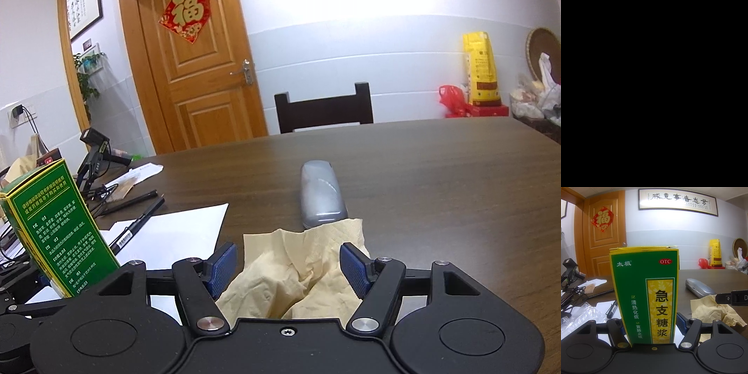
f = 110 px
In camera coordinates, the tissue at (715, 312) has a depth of 0.185 metres.
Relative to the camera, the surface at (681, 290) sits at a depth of 0.373 metres.
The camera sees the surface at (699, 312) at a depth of 0.217 metres.
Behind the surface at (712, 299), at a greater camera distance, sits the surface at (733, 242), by 1.573 metres.
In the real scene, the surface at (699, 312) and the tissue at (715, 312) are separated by 0.040 metres, point to point.
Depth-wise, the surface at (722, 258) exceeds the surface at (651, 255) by 1.844 metres.
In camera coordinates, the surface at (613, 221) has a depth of 1.510 metres.
